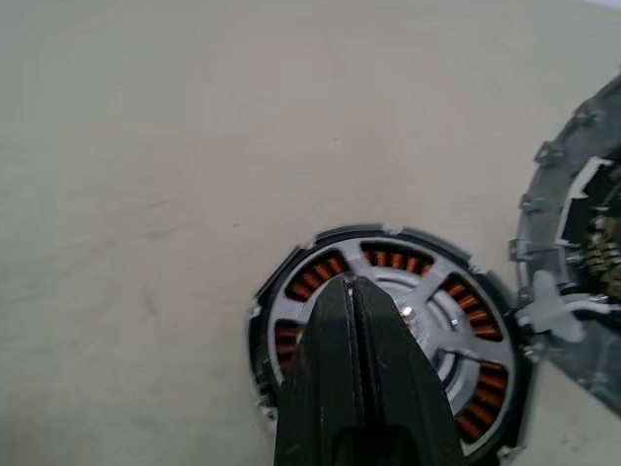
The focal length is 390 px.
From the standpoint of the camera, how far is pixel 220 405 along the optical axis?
0.129 meters

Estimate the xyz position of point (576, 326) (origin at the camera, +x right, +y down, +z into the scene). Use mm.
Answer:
(72, 25, 105)

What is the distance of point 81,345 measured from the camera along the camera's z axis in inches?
5.58

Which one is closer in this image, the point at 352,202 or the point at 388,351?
the point at 388,351

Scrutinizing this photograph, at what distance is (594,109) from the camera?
10.9 cm

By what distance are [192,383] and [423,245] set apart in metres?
0.096

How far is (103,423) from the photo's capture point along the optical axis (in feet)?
0.404

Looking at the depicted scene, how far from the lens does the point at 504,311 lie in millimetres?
127

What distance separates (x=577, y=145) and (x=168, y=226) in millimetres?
165

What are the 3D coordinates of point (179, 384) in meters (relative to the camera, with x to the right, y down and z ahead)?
(-0.045, 0.052, 0.133)

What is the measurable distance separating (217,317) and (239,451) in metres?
0.050

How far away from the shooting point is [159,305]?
0.155 m

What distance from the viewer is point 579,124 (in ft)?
0.372

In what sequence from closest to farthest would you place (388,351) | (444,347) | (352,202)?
1. (388,351)
2. (444,347)
3. (352,202)

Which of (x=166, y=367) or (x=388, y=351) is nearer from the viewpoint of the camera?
(x=388, y=351)

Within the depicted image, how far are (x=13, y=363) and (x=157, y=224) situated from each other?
0.078m

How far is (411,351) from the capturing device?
7.1 cm

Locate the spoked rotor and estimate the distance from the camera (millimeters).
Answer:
(423,292), 134 millimeters
